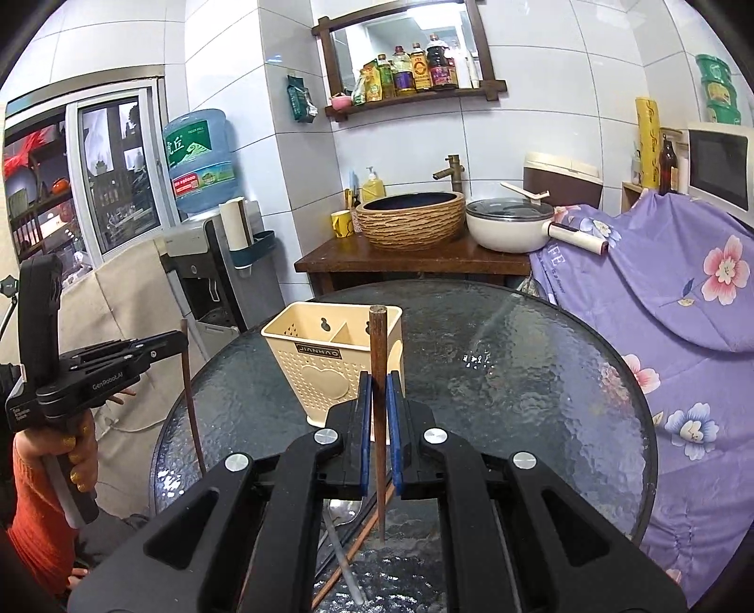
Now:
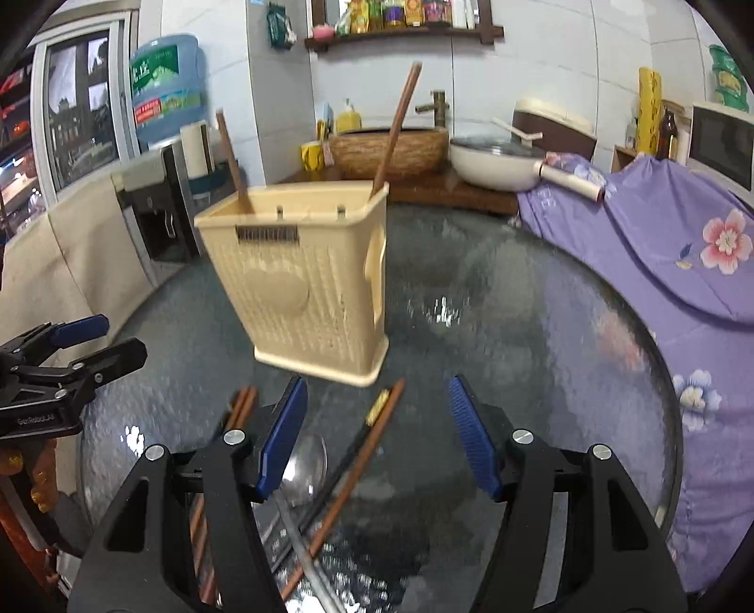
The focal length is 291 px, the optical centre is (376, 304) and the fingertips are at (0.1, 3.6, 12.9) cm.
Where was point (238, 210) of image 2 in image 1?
[291, 319]
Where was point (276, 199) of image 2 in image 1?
[320, 312]
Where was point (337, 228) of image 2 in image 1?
[367, 352]
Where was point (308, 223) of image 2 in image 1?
[347, 347]
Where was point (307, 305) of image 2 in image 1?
[348, 394]
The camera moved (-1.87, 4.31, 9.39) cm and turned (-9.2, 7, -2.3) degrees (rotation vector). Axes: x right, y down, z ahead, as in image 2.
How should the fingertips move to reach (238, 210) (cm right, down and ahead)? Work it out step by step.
Match in image 1: (291, 319)
Lens distortion: too large to triangulate
Estimated depth ≈ 23.3 cm
Right of the camera ≈ -12.5 cm
Down from the camera ≈ -8.5 cm
From the fingertips = (right, down, depth) - fingertips = (-12.5, -8.5, 23.3) - (0.1, 3.6, 12.9) = (-12.6, -12.1, 10.4) cm
Between the fingers? no
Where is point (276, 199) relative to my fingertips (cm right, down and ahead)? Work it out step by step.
Match in image 1: (320, 312)
Lens distortion: too large to triangulate
Estimated depth ≈ 23.9 cm
Right of the camera ≈ -9.1 cm
Down from the camera ≈ -9.5 cm
From the fingertips = (right, down, depth) - fingertips = (-9.1, -9.5, 23.9) - (0.1, 3.6, 12.9) = (-9.2, -13.1, 11.0) cm
Between the fingers? no
